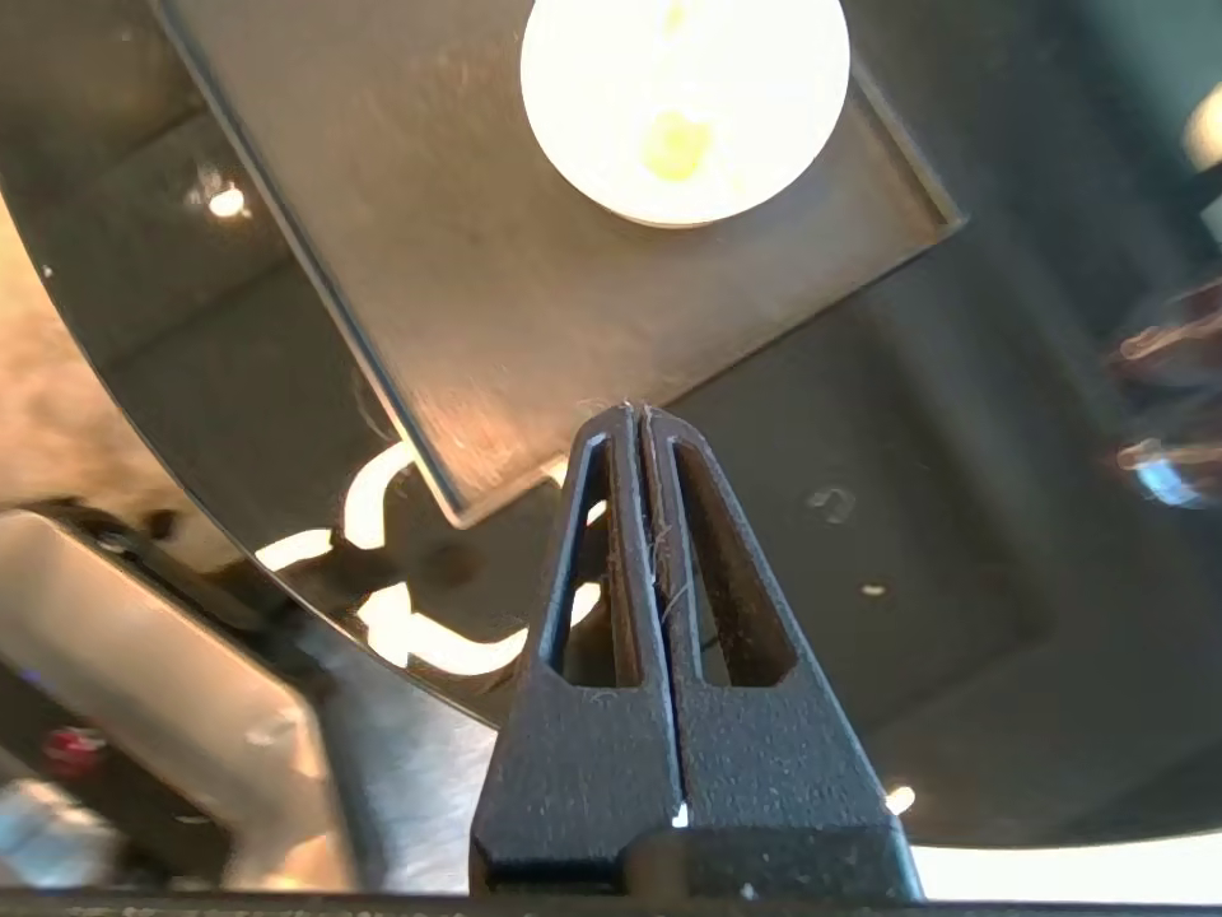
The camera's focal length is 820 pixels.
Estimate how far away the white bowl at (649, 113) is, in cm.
31.3
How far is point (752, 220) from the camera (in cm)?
34.7
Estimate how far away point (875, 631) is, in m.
0.348
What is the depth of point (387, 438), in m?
0.361
